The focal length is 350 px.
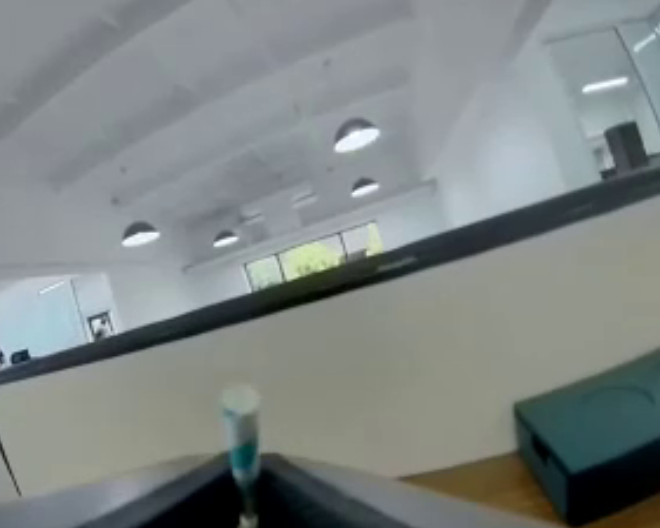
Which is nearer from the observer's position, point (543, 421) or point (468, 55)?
point (543, 421)

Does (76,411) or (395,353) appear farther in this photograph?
(76,411)

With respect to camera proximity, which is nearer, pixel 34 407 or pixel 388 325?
pixel 388 325

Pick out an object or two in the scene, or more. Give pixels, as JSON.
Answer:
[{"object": "thin white straw", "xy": [243, 432]}]

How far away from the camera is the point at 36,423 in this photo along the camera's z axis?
52.0cm

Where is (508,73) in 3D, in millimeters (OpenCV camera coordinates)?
(1690, -1727, 3017)

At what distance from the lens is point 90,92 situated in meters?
3.138

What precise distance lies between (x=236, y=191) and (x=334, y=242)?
6.830 feet

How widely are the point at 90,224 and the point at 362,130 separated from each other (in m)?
4.567

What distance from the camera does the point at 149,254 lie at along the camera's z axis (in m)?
6.248

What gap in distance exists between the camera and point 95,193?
5018mm

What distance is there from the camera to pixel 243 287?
21.587 ft

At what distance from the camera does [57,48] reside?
243.7cm

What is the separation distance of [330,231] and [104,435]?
5982 mm

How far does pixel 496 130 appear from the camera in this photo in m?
3.634

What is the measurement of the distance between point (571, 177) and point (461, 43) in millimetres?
1585

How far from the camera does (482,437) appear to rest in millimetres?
417

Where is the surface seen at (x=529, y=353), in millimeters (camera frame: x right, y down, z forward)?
(245, 104, 411)
